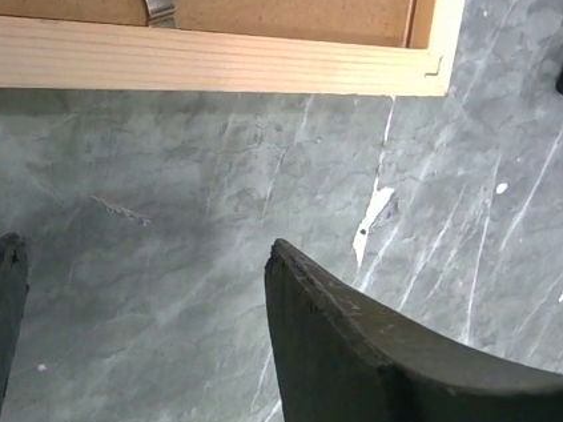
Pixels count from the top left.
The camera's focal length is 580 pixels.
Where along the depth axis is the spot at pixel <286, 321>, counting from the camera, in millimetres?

126 millimetres.

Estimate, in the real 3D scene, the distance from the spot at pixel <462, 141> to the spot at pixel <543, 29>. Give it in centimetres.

6.4 centimetres.

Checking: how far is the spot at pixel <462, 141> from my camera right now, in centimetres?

25.4 centimetres.

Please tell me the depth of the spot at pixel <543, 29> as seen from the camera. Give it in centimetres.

26.8 centimetres.

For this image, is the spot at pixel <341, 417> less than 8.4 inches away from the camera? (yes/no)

Yes.

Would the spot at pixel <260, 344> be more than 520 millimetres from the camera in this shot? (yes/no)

No.

